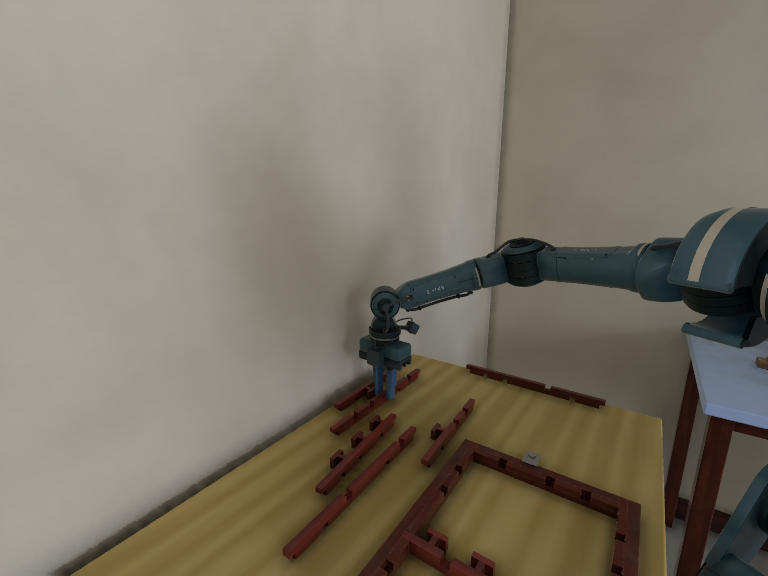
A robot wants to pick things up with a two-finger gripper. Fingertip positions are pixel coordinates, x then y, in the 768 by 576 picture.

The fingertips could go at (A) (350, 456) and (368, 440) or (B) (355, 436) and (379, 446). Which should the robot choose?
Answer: B

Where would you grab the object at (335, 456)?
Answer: [[344, 446], [369, 456]]

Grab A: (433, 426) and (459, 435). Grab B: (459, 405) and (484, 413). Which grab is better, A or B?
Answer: A

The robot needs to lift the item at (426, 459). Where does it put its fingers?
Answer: [[426, 438], [465, 430]]

